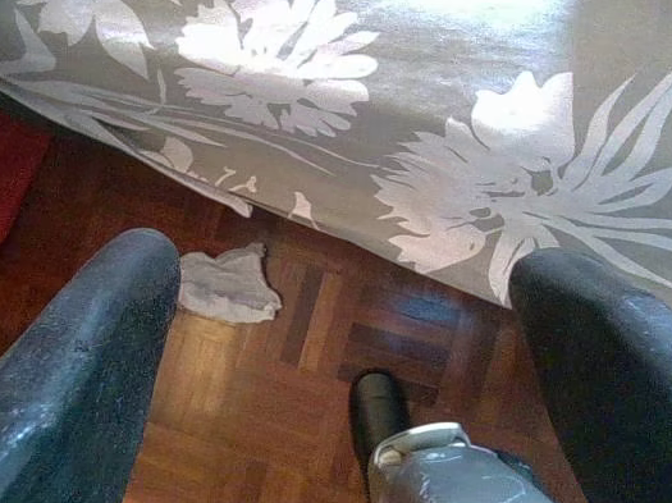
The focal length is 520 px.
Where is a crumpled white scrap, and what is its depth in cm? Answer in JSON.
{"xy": [228, 284], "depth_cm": 67.5}
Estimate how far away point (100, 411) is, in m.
0.06
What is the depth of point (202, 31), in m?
0.27
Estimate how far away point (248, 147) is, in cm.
37.9
